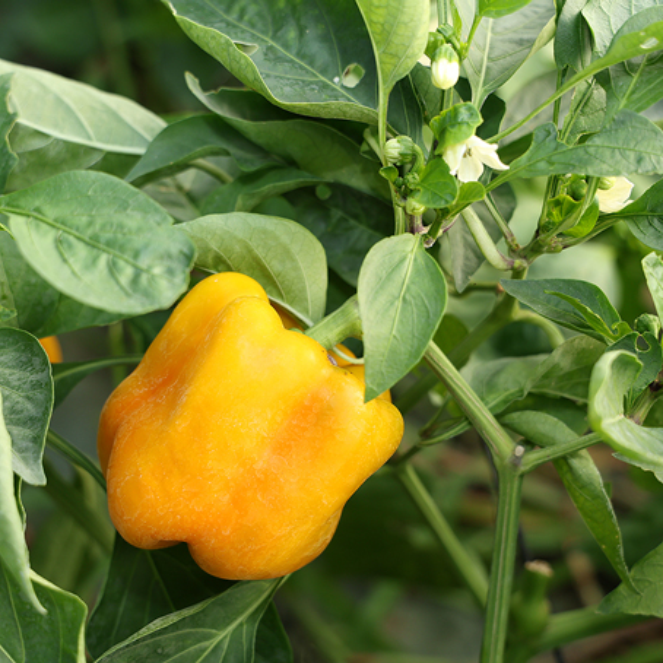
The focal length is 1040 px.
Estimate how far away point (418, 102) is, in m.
0.31
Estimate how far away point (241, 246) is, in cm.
29.6
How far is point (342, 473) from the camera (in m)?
0.28
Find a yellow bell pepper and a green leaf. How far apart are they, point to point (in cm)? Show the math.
Yellow bell pepper: at (238, 437), depth ≈ 27.2 cm
Green leaf: at (27, 94), depth ≈ 35.9 cm
Gap in the image plane ≈ 13.5 cm
Depth gap = 35.9 - 27.2 = 8.7 cm
Distance = √(gap in the image plane² + depth gap²) = √(13.5² + 8.7²) = 16.1 cm
